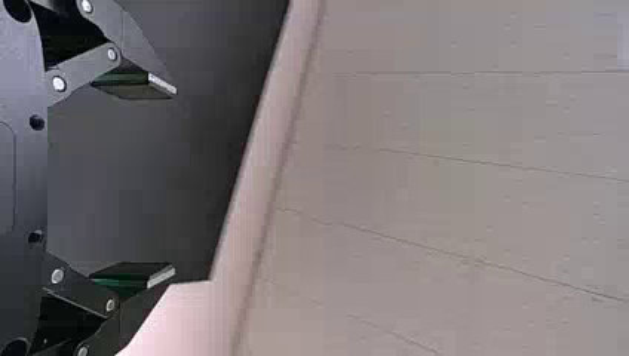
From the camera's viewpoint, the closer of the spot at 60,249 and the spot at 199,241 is the spot at 60,249.
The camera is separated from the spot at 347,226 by 1164mm.
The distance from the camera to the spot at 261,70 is 1116mm.
